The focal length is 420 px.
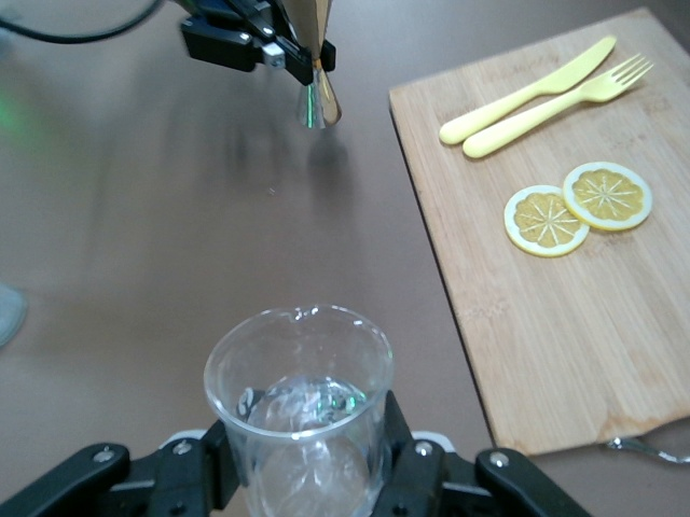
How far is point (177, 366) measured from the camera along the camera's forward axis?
0.346 metres

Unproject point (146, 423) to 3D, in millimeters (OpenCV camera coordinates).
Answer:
(-162, 131, 331)

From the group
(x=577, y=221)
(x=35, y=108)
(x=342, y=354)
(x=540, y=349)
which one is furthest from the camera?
(x=35, y=108)

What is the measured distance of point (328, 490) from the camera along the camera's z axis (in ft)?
0.374

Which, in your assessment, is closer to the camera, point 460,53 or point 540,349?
point 540,349

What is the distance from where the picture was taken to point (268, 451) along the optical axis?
111 mm

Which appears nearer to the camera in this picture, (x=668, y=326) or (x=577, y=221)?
(x=668, y=326)

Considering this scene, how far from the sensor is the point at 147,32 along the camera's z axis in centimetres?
59.5

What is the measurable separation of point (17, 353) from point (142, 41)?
0.445 metres

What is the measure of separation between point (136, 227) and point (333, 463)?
0.392 meters

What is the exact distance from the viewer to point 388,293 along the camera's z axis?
0.327 meters

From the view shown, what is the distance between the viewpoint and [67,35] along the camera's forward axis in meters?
0.648

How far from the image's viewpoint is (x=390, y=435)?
0.117 m

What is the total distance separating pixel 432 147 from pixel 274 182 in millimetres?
155

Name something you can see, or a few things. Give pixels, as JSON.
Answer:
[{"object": "clear glass beaker", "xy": [298, 414]}]

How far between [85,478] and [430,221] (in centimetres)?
27.6

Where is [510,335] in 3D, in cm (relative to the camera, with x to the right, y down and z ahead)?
(10.6, 4.9, 27.3)

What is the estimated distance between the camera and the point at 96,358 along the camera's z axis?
37.1 cm
